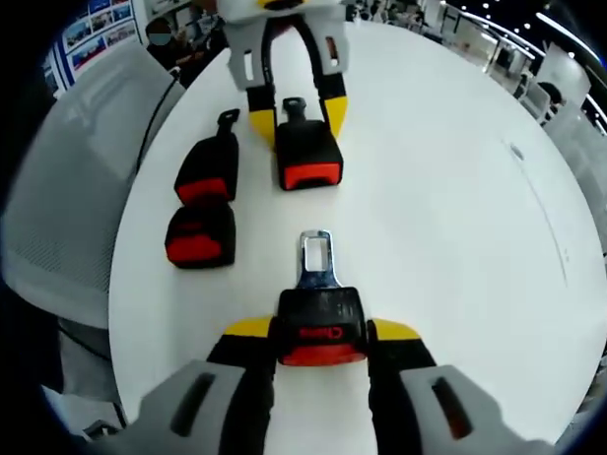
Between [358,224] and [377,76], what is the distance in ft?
1.087

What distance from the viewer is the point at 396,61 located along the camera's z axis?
0.366 metres

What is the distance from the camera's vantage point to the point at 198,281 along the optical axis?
0.487ft

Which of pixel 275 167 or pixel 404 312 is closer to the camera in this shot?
pixel 404 312

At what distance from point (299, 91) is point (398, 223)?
0.245 metres

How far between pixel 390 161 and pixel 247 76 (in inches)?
6.29

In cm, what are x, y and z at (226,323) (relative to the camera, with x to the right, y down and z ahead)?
(-5.7, 7.0, 13.4)

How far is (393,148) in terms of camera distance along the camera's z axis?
0.204m

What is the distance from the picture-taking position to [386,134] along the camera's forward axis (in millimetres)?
215

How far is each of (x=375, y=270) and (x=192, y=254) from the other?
0.134 m

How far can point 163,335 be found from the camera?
0.127 metres

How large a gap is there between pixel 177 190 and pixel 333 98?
5.84 inches

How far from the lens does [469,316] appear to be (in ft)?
0.400

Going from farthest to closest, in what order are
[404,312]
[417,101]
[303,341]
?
[417,101], [404,312], [303,341]

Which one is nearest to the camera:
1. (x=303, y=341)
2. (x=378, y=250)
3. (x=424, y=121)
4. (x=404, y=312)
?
(x=303, y=341)

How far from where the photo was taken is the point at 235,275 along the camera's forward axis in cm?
15.0

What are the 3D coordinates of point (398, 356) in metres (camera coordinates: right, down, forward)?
(0.037, 0.051, 0.065)

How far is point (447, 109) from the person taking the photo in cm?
25.7

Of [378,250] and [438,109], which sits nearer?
[378,250]

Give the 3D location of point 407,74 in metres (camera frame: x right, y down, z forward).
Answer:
(0.223, -0.338, 0.322)

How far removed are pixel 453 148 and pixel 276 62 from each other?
38.6cm

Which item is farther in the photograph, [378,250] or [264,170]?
[264,170]

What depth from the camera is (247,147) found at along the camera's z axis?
211mm
